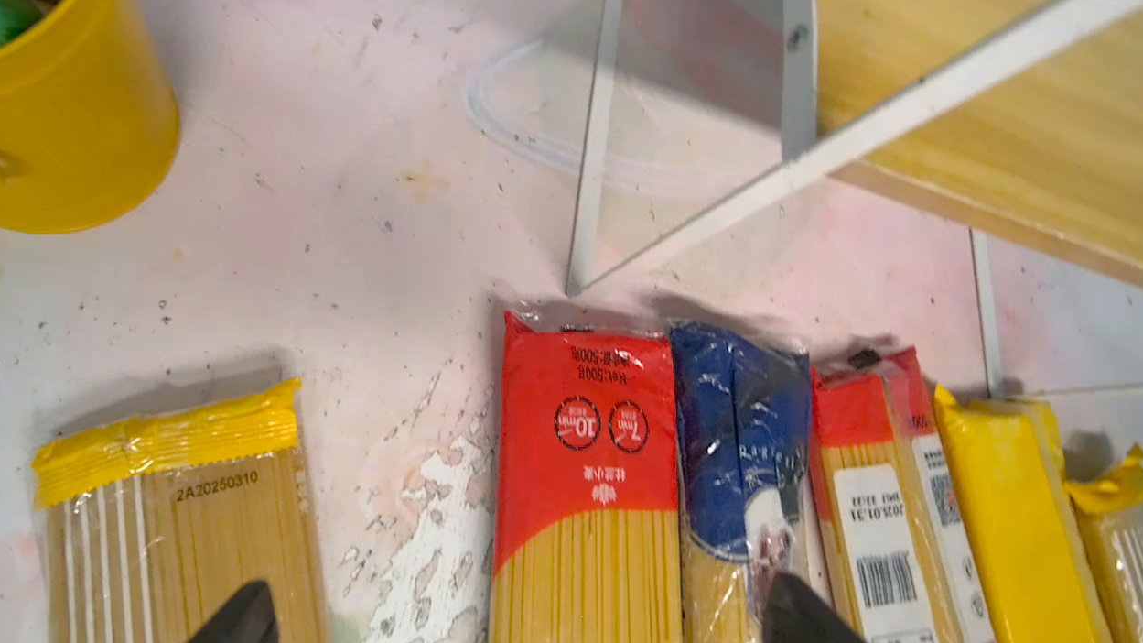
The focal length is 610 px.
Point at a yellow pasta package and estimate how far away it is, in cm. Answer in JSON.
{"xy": [176, 507], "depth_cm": 21.9}
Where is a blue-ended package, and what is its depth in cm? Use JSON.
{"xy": [743, 386], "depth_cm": 28.9}
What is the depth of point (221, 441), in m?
0.23
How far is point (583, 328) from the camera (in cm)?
28.8
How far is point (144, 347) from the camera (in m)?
0.25
